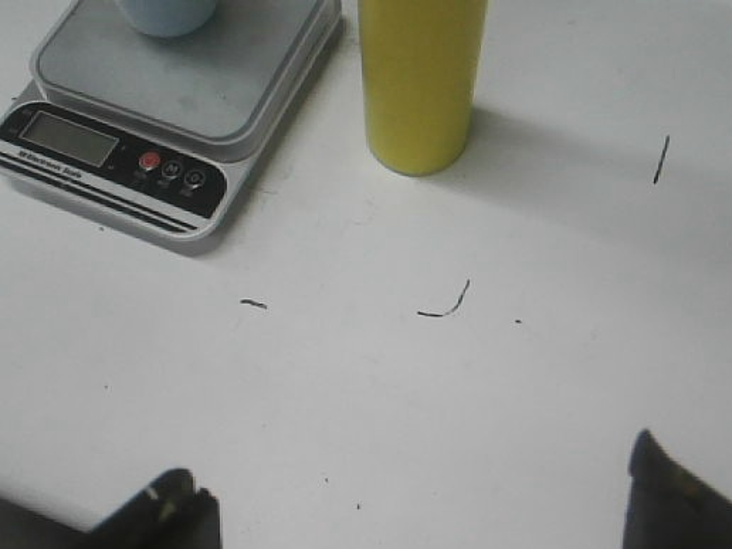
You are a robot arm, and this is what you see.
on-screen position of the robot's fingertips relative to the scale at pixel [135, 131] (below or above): Below
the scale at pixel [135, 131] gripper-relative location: Left: 160 millimeters, then up: 33 millimeters, then forward: 318 millimeters
